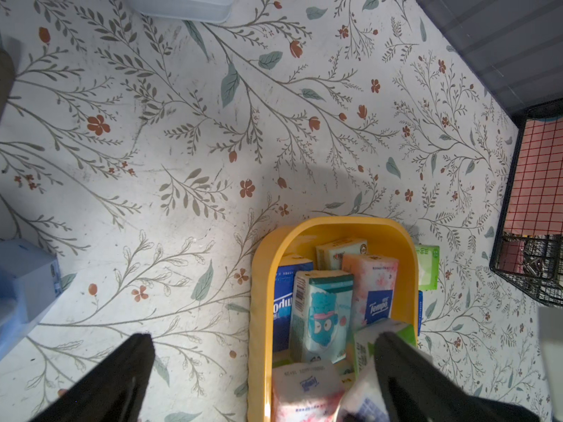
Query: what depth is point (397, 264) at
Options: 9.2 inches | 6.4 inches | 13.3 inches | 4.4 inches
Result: 9.2 inches
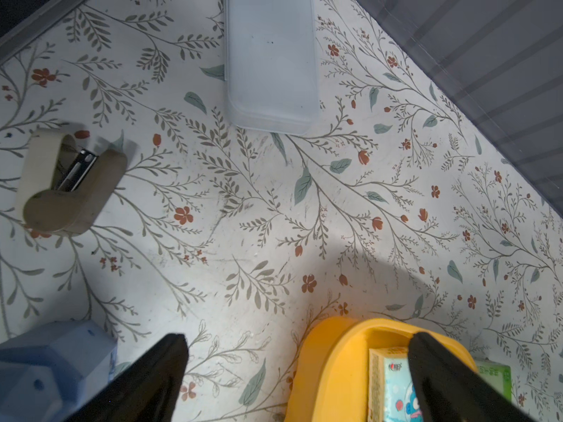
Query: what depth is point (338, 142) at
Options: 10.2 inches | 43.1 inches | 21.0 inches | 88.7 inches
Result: 10.2 inches
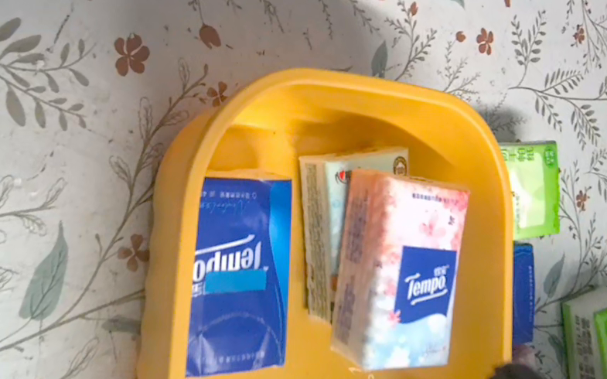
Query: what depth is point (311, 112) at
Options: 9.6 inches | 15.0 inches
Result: 9.6 inches
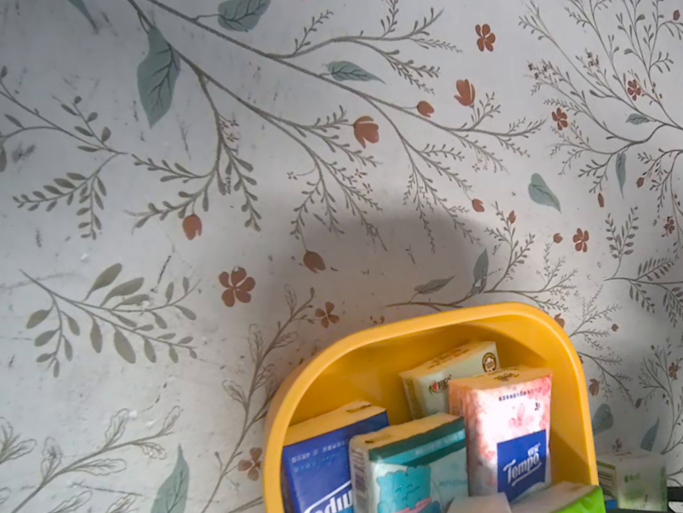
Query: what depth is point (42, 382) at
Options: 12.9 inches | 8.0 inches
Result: 8.0 inches
